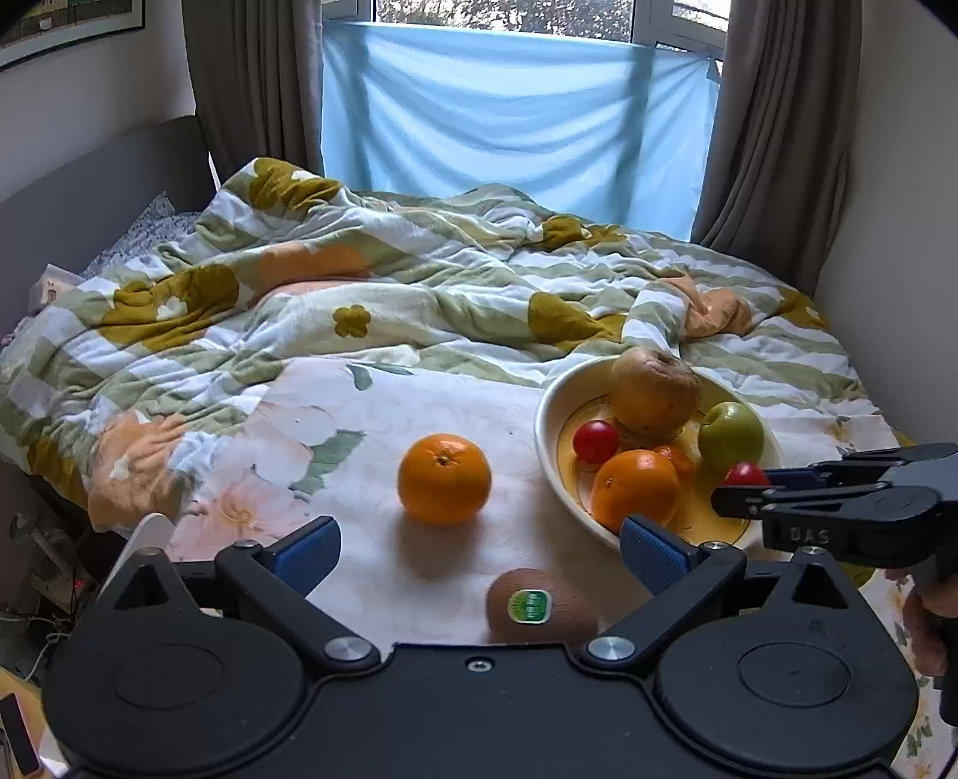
**Question:** What's the loose orange located at (x=445, y=477)'s width?
(A) 0.029 m
(B) 0.057 m
**Answer:** B

